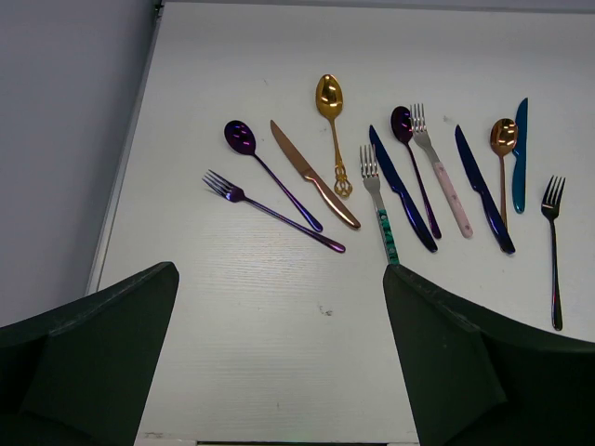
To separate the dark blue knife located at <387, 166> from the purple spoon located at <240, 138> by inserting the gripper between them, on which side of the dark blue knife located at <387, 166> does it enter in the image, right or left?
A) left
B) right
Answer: A
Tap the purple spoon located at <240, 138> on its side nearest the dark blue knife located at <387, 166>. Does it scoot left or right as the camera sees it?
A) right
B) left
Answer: B
